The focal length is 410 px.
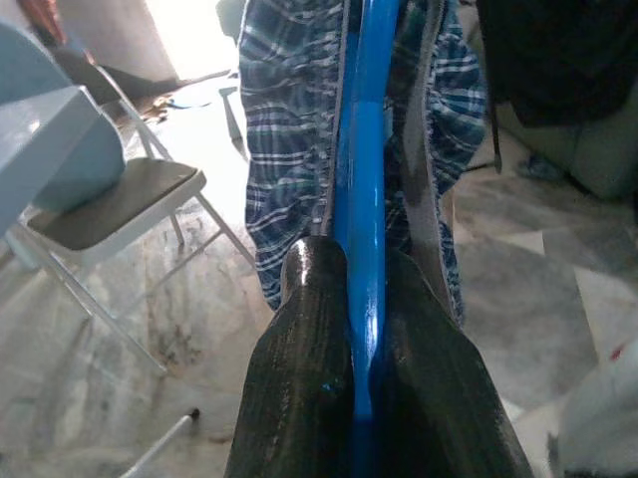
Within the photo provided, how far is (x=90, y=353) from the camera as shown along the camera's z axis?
1.121 metres

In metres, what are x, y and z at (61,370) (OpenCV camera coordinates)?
(-0.713, 0.362, 1.090)

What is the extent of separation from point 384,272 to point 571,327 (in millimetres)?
1042

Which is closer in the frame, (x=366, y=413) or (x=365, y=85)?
(x=366, y=413)

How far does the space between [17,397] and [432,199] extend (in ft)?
4.339

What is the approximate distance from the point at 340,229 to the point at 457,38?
0.076 m

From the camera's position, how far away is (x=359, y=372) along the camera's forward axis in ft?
0.216

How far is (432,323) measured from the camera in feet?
0.215

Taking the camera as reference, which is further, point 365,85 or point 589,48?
point 589,48

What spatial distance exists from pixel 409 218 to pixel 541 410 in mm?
871

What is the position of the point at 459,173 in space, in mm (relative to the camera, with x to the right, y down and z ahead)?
(53, -25, 155)

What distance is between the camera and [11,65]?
91.0cm

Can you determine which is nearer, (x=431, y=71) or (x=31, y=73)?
(x=431, y=71)

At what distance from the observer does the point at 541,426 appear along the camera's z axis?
2.559ft

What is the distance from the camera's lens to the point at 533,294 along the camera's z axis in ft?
3.323

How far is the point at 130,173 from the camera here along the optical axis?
1075 mm

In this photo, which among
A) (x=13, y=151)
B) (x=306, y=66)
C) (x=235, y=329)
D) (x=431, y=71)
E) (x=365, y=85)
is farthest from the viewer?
(x=235, y=329)

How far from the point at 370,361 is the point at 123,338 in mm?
1067

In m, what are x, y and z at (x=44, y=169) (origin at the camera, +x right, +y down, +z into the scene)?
(-0.288, -0.071, 0.413)

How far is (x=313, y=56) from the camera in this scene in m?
0.143

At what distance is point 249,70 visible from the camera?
0.162 metres

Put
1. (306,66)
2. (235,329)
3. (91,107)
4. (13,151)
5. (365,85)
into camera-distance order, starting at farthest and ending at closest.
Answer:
(235,329)
(91,107)
(13,151)
(306,66)
(365,85)

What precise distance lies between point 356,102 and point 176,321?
1.171m
